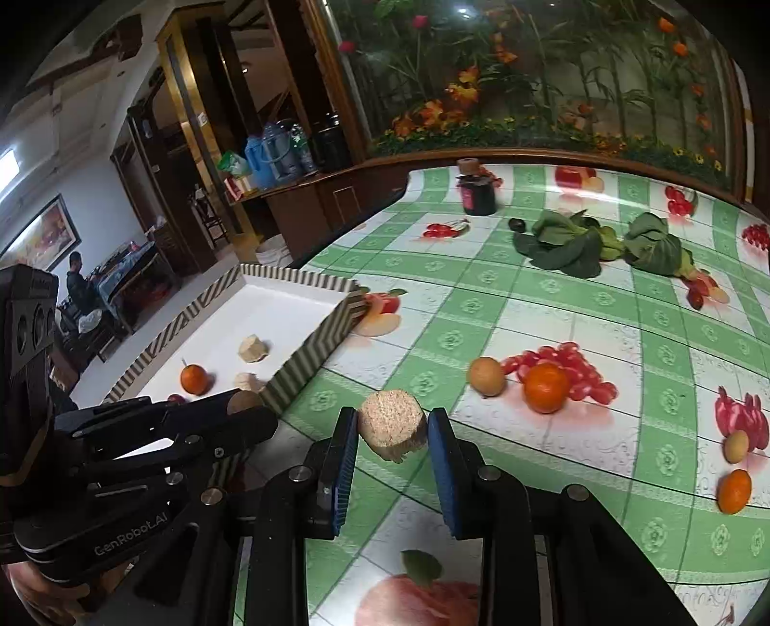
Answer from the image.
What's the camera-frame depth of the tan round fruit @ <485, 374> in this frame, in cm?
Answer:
About 18.8 centimeters.
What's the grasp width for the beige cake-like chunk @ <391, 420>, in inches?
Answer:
About 1.0 inches.
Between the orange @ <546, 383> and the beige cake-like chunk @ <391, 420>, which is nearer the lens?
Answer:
The beige cake-like chunk.
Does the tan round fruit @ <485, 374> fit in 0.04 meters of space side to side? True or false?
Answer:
True.
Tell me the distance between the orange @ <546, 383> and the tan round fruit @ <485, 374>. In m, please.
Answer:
About 0.042 meters.
